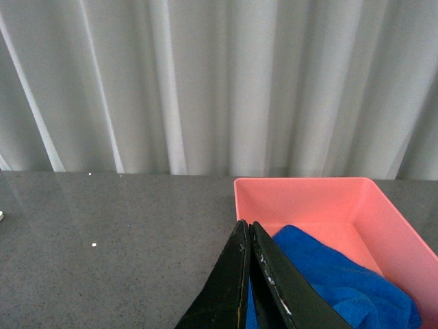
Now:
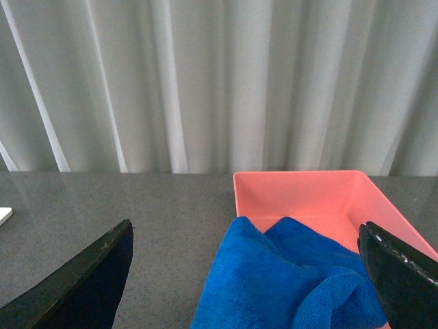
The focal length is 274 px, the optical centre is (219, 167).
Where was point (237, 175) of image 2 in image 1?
[238, 181]
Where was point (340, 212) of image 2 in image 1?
[345, 220]
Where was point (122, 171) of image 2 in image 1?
[118, 171]
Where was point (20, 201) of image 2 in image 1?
[11, 203]
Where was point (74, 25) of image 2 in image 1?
[66, 18]
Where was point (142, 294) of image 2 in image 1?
[137, 309]
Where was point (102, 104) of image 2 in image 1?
[97, 102]
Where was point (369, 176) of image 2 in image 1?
[377, 181]
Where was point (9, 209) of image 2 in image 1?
[0, 213]
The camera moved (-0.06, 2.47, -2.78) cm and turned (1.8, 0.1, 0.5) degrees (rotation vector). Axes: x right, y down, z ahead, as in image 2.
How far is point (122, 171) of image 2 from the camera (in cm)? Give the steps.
Same point in image 1: (118, 171)
Lens distortion: small
Without the rotation = (118, 171) rotated by (-1.8, -0.1, -0.5) degrees = (117, 181)
Disparity in y = 181 - 171 = 10 px
Pixels from centre = 181 - 167 = 14 px
Depth = (focal length * move down - pixels from centre * move ahead) / disparity = (274 * 2.47 - 14 * (-2.78)) / 10 = (676.78 - (-38.92)) / 10 = 715.7 / 10 = 71.6 cm
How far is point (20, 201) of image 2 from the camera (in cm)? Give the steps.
Same point in image 1: (11, 203)
Lens distortion: small
Without the rotation = (11, 203) rotated by (-1.8, -0.1, -0.5) degrees = (10, 214)
Disparity in y = 214 - 201 = 13 px
Pixels from centre = 214 - 167 = 47 px
Depth = (focal length * move down - pixels from centre * move ahead) / disparity = (274 * 2.47 - 47 * (-2.78)) / 13 = (676.78 - (-130.66)) / 13 = 807.44 / 13 = 62.1 cm
